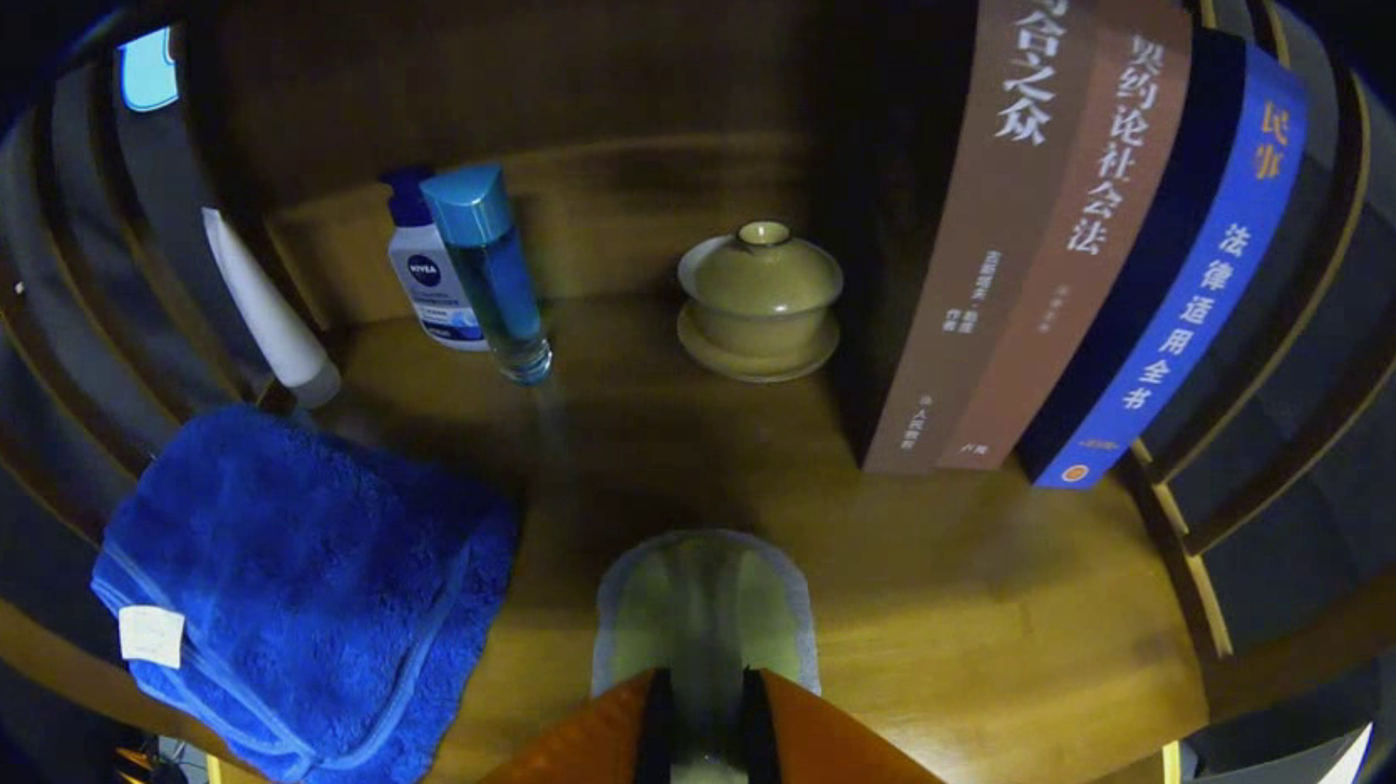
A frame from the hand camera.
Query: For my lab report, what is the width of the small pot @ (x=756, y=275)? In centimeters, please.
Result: About 7.5 cm across.
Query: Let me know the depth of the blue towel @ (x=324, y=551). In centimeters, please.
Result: Estimated at 15.9 cm.
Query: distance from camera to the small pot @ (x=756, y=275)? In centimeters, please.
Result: I'd estimate 24.4 cm.
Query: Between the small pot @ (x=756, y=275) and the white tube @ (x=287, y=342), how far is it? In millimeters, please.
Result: I'd say 272 mm.
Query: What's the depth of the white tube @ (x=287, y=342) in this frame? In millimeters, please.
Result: I'd estimate 246 mm.
